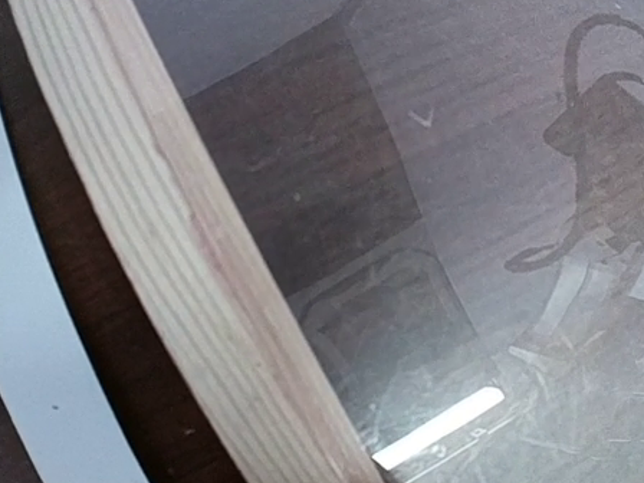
depth at pixel 7,173: 0.087 m.
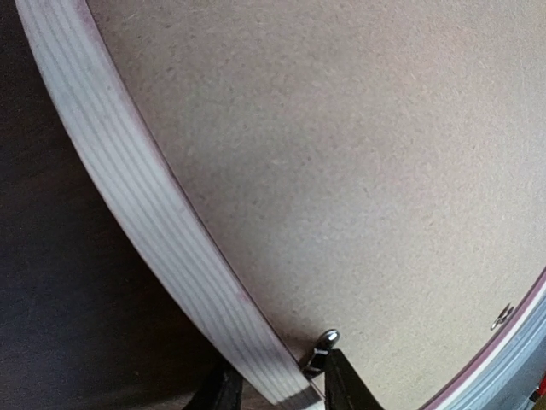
depth at pixel 269,236: 0.080 m.
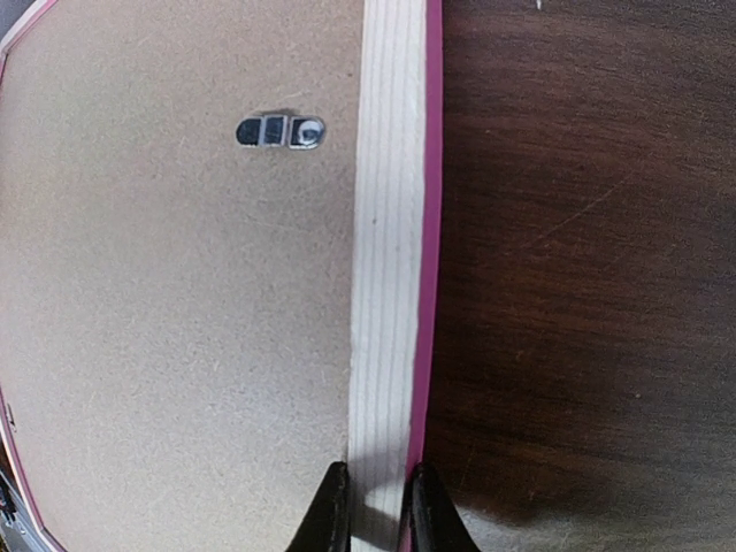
depth at pixel 327,63: 0.096 m.
